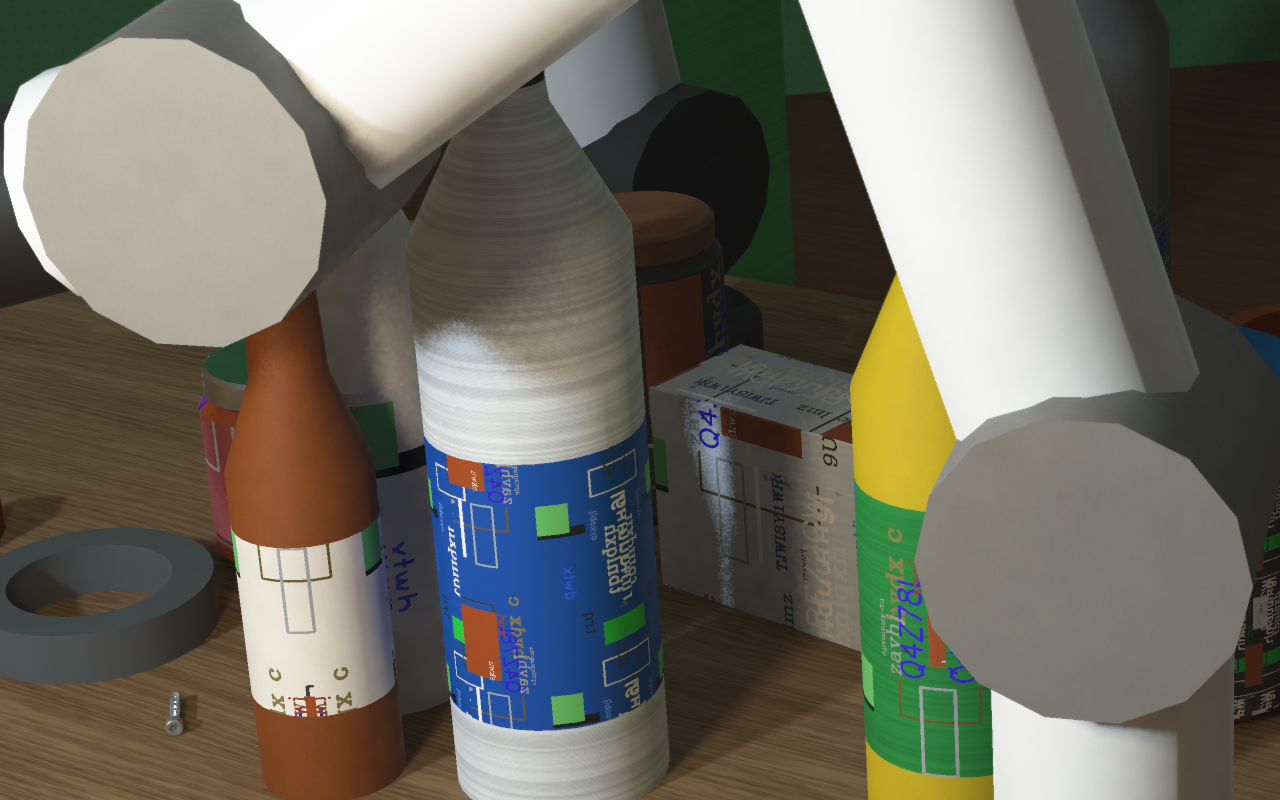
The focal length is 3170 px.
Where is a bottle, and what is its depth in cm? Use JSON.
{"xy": [538, 463], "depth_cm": 121.0}
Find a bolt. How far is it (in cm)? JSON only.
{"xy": [174, 718], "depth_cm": 135.4}
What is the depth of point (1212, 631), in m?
1.000
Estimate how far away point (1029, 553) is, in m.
1.008
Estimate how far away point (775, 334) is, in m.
1.747
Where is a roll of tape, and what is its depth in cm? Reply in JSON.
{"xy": [110, 633], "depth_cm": 140.2}
